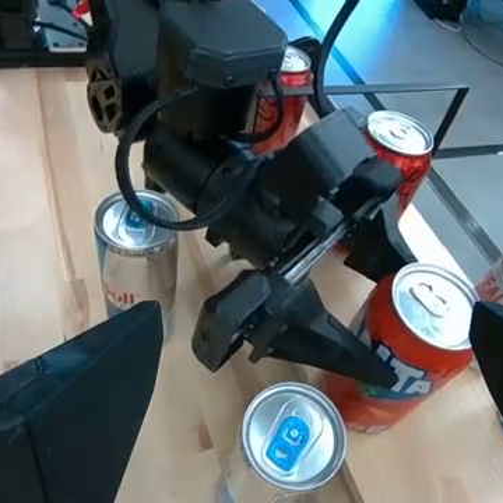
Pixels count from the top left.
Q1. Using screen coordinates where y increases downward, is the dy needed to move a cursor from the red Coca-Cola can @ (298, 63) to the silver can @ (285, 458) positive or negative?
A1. Positive.

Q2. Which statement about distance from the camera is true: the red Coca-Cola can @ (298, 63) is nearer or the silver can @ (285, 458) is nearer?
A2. The silver can is nearer.

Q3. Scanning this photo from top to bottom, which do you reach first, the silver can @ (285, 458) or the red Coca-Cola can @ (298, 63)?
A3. The red Coca-Cola can.

